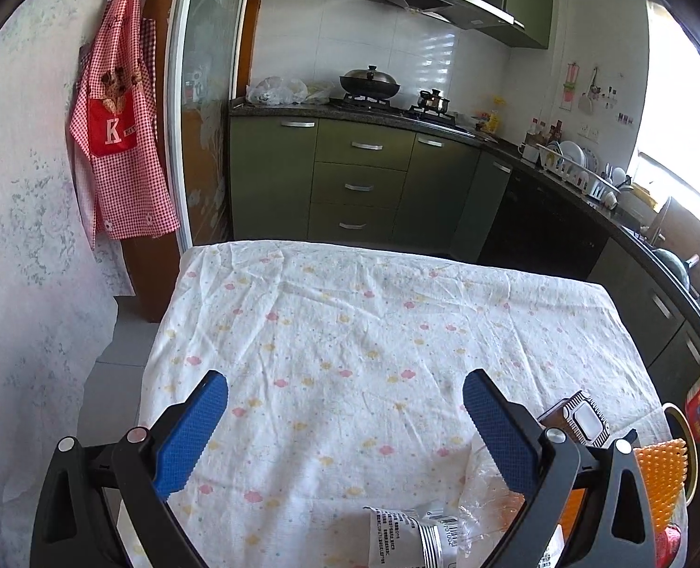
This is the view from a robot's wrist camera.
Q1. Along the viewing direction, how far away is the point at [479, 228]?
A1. 141.0 cm

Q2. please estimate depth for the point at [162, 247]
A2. 75.9 cm

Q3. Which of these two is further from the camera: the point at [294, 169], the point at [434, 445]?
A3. The point at [294, 169]

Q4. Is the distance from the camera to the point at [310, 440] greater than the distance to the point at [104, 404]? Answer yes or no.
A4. No

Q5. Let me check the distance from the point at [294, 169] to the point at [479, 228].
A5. 98.3 cm

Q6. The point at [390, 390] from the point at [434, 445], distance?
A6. 5.4 cm

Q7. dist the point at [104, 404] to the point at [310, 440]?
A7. 98.6 cm

